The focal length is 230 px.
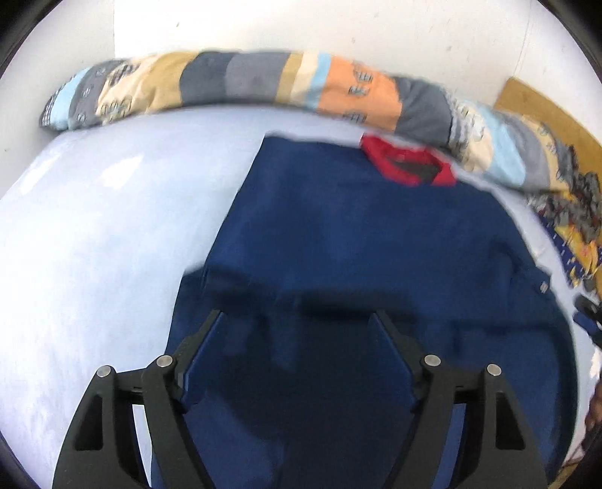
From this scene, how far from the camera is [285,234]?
0.605 ft

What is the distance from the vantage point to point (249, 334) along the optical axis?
0.146m

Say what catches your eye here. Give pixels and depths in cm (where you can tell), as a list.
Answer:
- white wall [301, 26]
- navy jacket [376, 240]: 20.2 cm
- long patchwork bolster [263, 84]: 36.5 cm
- pale blue bedsheet [94, 233]

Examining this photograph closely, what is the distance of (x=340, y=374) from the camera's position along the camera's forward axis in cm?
13.6

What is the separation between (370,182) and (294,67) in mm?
313

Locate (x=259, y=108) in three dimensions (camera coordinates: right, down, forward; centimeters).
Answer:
(-8.5, -30.4, 42.0)

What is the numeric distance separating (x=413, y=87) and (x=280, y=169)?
15.77 inches

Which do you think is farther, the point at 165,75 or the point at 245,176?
the point at 165,75

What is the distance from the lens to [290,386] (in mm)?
129

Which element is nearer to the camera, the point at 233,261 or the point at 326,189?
the point at 233,261

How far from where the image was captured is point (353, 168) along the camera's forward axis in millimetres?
287

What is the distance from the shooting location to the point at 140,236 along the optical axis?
195 millimetres

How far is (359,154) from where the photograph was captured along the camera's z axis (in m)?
0.319

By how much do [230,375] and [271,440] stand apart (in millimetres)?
51

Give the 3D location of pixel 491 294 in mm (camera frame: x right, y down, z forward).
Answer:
(209, 46, 184)

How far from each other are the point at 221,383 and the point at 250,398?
21 mm

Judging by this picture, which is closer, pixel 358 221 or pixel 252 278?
pixel 252 278

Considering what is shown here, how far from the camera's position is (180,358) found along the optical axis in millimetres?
71
